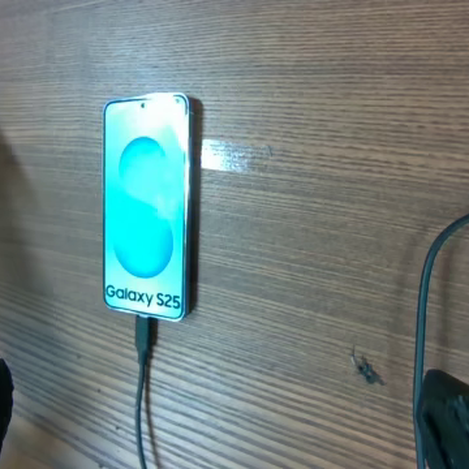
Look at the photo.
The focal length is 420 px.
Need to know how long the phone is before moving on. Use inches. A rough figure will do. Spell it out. Six inches
